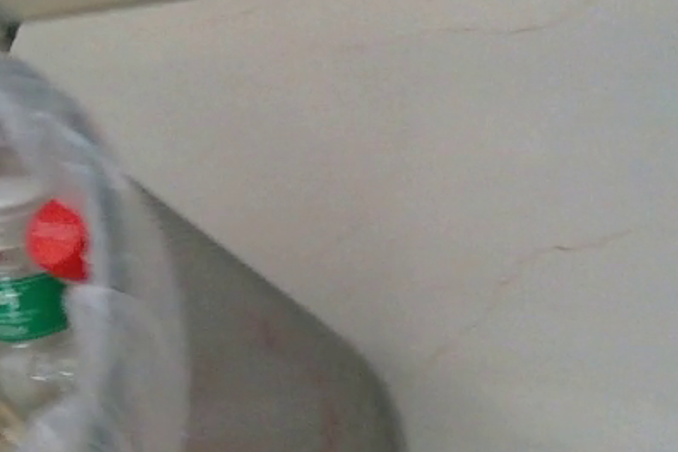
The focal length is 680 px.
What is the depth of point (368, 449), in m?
0.374
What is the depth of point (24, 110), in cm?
20.3
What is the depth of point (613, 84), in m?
0.434
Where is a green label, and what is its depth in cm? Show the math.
Position in the image: (17, 309)
Opposite edges: (18, 279), (23, 341)
Size in the image = √((23 − 18)² + (341 − 279)²) = 62 px
True size ≈ 2.5 cm
Distance from the camera = focal length × true size ÷ size in the image = 680 × 2.5 ÷ 62 = 27.4 cm
